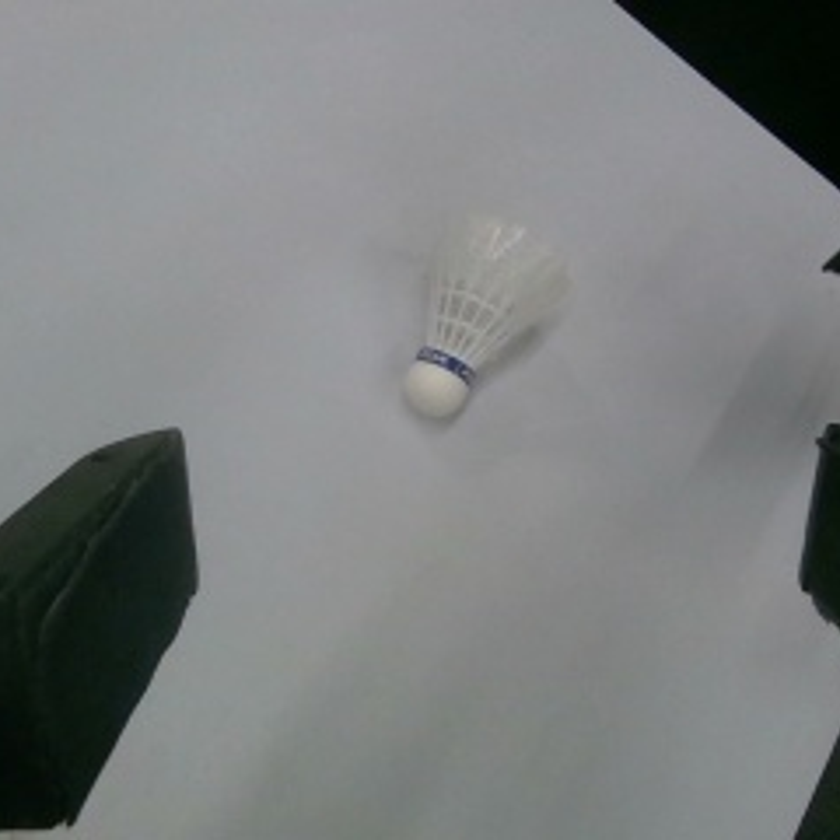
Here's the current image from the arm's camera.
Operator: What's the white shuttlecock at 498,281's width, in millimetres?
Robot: 40 millimetres
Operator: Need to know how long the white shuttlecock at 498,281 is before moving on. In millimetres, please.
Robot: 74 millimetres
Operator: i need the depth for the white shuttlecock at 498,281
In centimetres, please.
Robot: 30.5 centimetres
